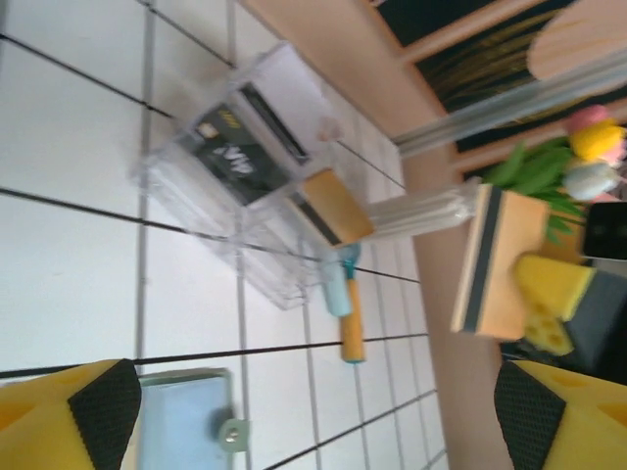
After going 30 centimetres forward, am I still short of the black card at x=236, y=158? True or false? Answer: False
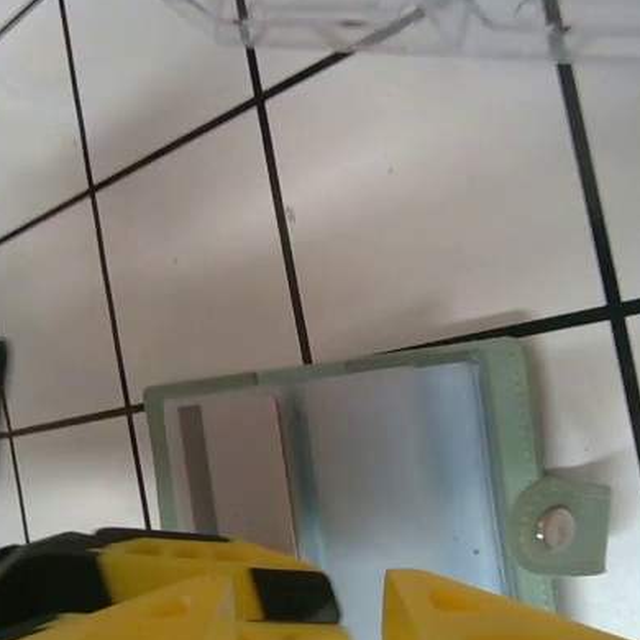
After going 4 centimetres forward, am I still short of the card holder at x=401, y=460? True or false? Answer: True
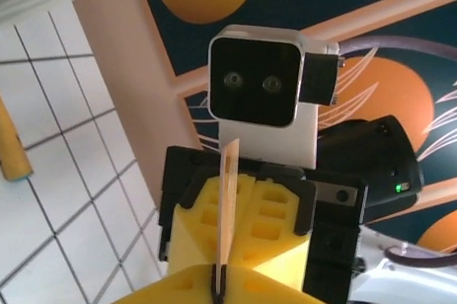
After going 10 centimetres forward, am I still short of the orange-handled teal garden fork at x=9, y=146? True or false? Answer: True
